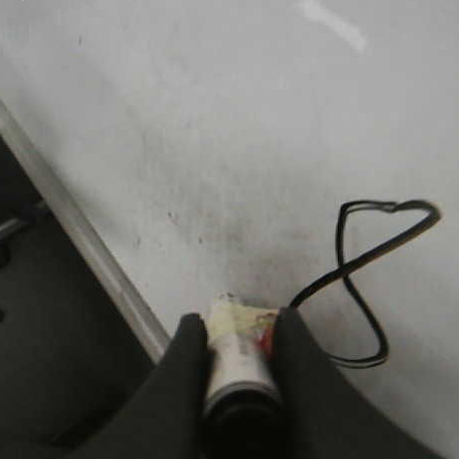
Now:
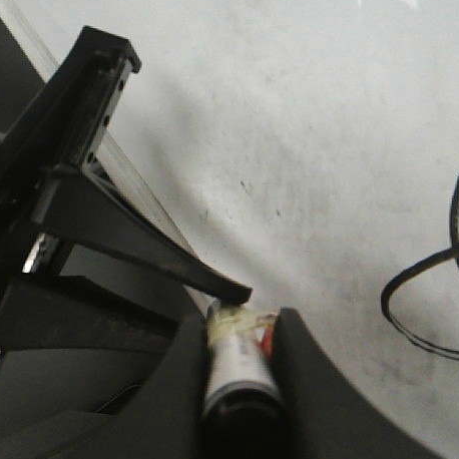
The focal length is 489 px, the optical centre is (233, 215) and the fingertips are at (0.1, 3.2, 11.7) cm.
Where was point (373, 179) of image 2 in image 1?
[275, 211]
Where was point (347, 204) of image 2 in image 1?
[256, 232]
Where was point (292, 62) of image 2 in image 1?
[207, 111]
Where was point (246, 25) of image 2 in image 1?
[169, 79]
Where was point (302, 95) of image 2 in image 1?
[216, 139]
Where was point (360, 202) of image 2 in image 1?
[266, 230]
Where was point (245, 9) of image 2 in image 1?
[168, 66]
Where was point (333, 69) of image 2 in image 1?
[240, 117]
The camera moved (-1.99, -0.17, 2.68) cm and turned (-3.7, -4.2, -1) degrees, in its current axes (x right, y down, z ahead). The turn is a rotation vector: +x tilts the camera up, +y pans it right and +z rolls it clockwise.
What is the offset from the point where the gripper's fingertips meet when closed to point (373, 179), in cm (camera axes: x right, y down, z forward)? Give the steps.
In image 1: (275, 211)
Lens distortion: small
With the camera's turn undone = (275, 211) rotated by (3.7, 4.2, 1) degrees = (312, 180)
Parallax in x = 312 - 373 = -61 px
Pixels from centre = 312 - 233 = 79 px
Depth = (focal length * move right - pixels from centre * move ahead) / parallax = (489 * (-1.99) - 79 * 2.68) / (-61) = (-973.11 - 211.72) / (-61) = -1184.83 / (-61) = 19.4 cm
Right of the camera = (x - centre x) * depth / focal length = (373 - 233) * 19.4 / 489 = 5.6 cm
Down from the camera = (y - centre y) * depth / focal length = (179 - 215) * 19.4 / 489 = -1.4 cm
Offset = (right, down, depth) - fingertips = (5.6, -1.4, 19.4) - (0.1, 3.2, 11.7) = (5.5, -4.6, 7.7) cm
Would closing now pinch that exact spot? no
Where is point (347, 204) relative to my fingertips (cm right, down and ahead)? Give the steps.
In image 1: (256, 232)
Lens distortion: small
With the camera's turn undone = (256, 232) rotated by (3.7, 4.2, 1) degrees = (292, 201)
Parallax in x = 292 - 347 = -55 px
Pixels from centre = 292 - 233 = 59 px
Depth = (focal length * move right - pixels from centre * move ahead) / parallax = (489 * (-1.99) - 59 * 2.68) / (-55) = (-973.11 - 158.12) / (-55) = -1131.23 / (-55) = 20.6 cm
Right of the camera = (x - centre x) * depth / focal length = (347 - 233) * 20.6 / 489 = 4.8 cm
Down from the camera = (y - centre y) * depth / focal length = (204 - 215) * 20.6 / 489 = -0.5 cm
Offset = (right, down, depth) - fingertips = (4.8, -0.5, 20.6) - (0.1, 3.2, 11.7) = (4.7, -3.7, 8.9) cm
Would closing now pinch that exact spot? no
